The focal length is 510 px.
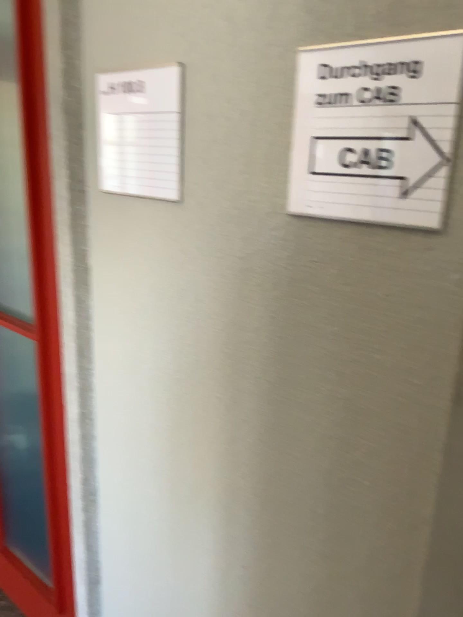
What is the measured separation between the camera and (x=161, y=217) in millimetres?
901

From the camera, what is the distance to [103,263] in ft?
3.36

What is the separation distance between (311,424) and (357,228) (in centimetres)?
30

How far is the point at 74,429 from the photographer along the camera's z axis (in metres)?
1.18

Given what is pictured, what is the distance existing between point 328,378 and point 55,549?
1.16 meters

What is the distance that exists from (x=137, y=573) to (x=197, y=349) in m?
0.62

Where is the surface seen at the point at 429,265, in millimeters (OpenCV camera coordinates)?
(239, -44, 615)

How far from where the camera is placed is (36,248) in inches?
47.2

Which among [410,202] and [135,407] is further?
[135,407]

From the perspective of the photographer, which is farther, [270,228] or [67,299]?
[67,299]

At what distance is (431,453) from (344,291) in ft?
0.76

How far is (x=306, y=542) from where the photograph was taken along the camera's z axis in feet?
2.70

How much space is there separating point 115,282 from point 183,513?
0.48m

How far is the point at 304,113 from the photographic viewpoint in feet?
2.24

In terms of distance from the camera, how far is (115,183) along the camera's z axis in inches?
38.0

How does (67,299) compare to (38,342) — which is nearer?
(67,299)

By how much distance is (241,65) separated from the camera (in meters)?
0.74

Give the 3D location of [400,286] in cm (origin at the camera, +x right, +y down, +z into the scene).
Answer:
(21, -2, 64)

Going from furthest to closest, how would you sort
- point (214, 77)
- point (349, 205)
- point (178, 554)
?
point (178, 554), point (214, 77), point (349, 205)

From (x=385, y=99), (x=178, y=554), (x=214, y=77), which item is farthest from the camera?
(x=178, y=554)

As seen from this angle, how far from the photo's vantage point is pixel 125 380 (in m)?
1.06

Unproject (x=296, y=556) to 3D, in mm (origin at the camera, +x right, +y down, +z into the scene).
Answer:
(109, 421, 844)

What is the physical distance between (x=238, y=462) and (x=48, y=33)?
86cm
